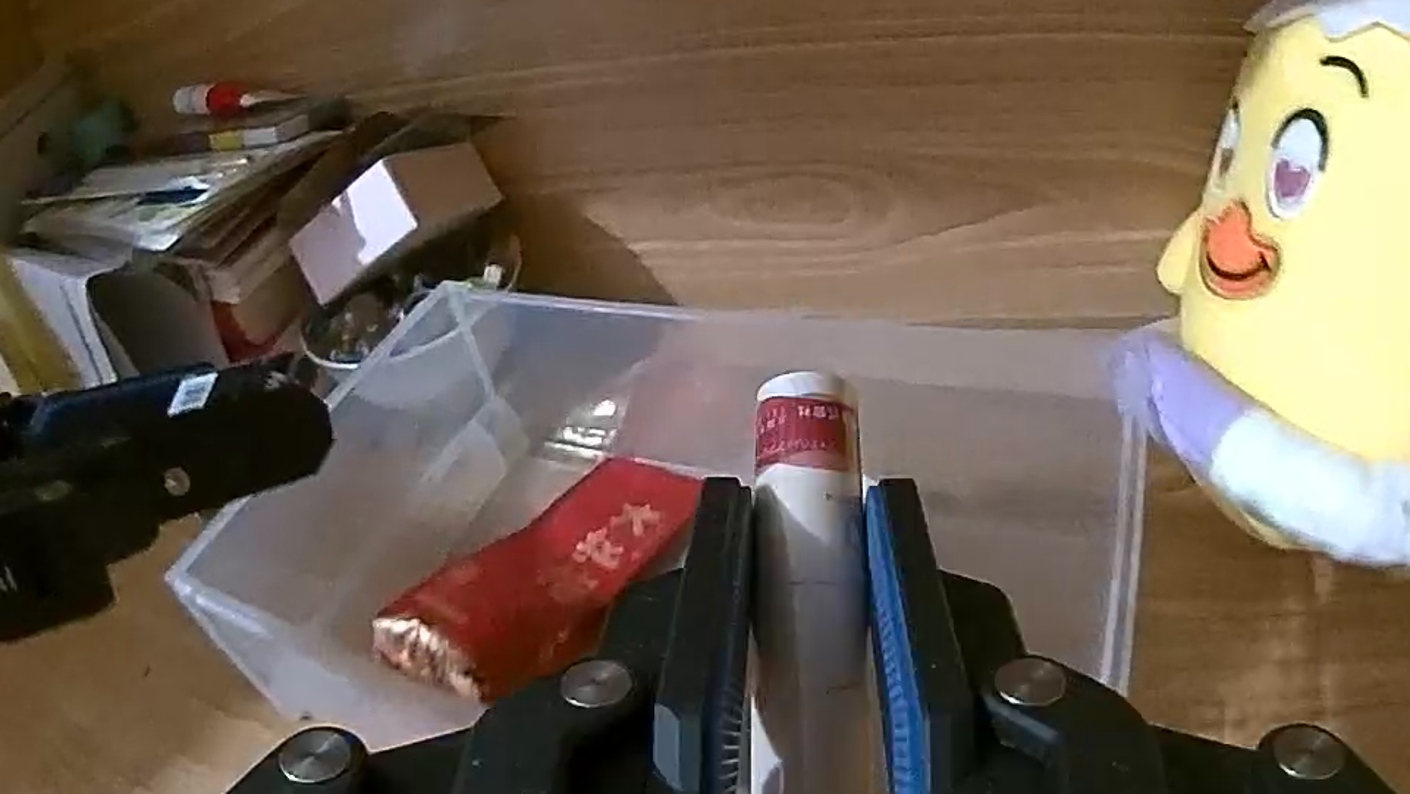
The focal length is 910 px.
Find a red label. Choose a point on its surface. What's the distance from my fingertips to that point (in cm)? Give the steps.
Where the fingertips would meet: pixel (804, 537), depth ~ 12.9 cm
Red label: pixel (809, 435), depth ~ 12.0 cm
Forward = object depth - fingertip depth = 12.0 - 12.9 = -0.9 cm
Right of the fingertips ~ 0.1 cm
Down from the fingertips ~ -1.7 cm
Distance = sqrt(forward**2 + right**2 + down**2) = sqrt((-0.9)**2 + 0.1**2 + (-1.7)**2) = 1.9 cm
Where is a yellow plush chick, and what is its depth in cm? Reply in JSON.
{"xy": [1379, 256], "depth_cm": 19.4}
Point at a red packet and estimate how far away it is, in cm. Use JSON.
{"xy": [506, 612], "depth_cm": 26.5}
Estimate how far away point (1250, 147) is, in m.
0.238
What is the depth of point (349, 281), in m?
0.360
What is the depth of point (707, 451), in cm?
33.5
